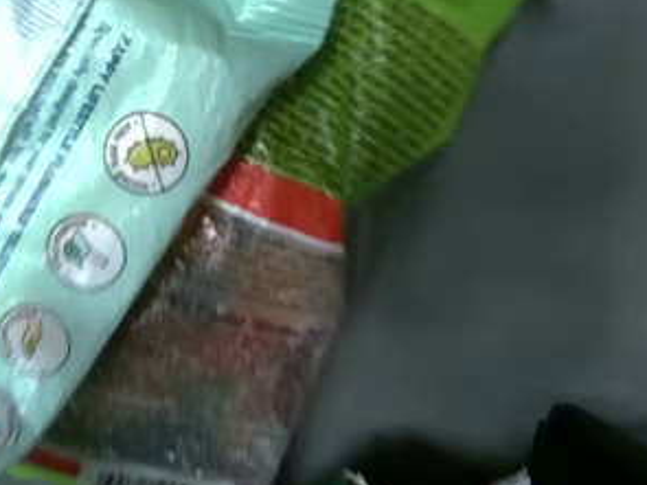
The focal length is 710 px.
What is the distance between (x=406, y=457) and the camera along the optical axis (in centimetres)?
17.4

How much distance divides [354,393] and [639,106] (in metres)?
0.084

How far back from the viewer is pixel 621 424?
16.9cm

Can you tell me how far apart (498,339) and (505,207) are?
29 mm

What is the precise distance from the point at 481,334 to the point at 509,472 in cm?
3.4

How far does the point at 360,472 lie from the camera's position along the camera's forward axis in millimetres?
176

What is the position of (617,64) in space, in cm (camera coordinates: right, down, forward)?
(5.5, -3.4, 14.7)

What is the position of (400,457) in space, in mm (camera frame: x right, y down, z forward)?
(16, 49, 174)

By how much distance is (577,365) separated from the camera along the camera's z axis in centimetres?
16.6

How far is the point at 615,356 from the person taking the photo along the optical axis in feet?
0.540

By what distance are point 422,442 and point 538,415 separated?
0.084 ft

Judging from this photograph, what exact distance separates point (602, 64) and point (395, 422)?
8.7cm

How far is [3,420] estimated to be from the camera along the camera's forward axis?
11.8cm

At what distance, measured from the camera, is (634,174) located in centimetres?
15.3

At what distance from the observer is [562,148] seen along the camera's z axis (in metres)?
0.152

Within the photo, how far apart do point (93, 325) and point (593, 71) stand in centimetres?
10.6

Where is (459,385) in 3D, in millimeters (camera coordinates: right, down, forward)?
(29, 31, 168)

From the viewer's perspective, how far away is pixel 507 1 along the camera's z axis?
0.138m
